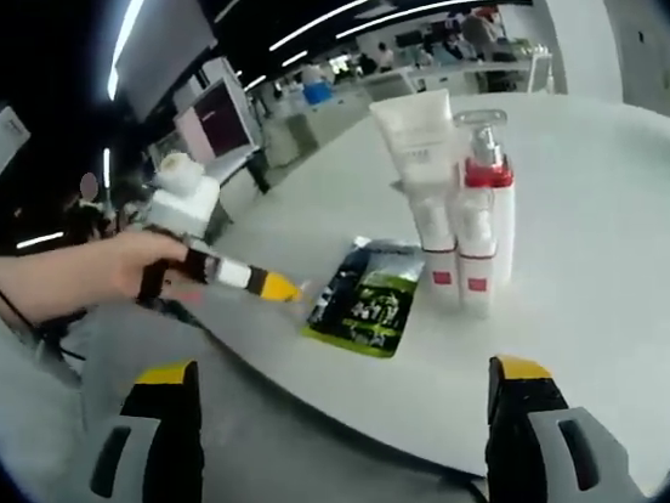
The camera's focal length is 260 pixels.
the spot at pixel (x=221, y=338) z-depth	33.4 cm
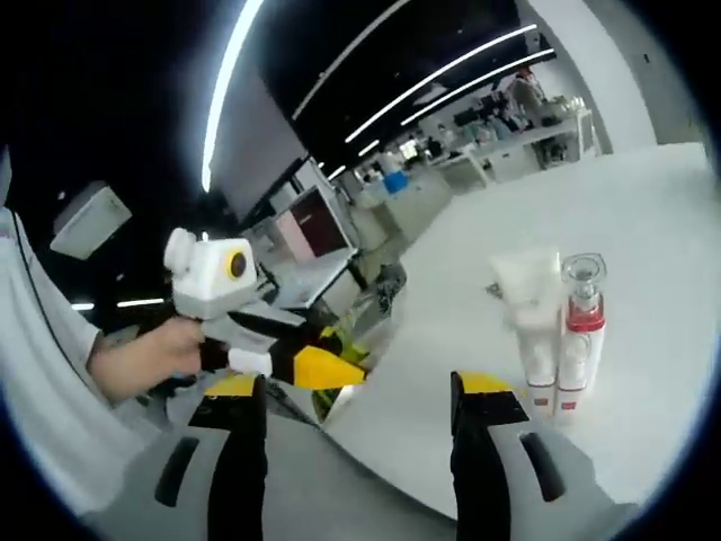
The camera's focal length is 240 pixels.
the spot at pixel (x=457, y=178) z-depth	189.4 cm
